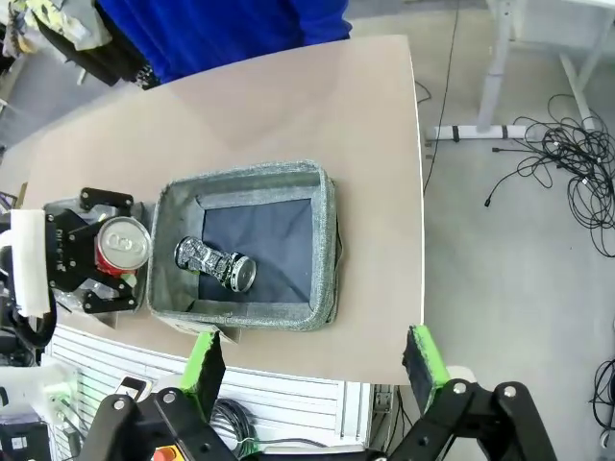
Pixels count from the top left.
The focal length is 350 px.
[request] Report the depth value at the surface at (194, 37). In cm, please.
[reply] It's roughly 62.0 cm from the lens.
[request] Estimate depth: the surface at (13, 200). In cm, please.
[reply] 234.0 cm, roughly.
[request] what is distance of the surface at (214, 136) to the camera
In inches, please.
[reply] Roughly 25.0 in from the viewpoint.
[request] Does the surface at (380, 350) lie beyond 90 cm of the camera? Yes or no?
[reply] no
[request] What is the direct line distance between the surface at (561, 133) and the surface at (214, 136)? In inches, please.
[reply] About 57.3 in.
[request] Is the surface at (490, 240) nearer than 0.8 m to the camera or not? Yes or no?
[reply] no
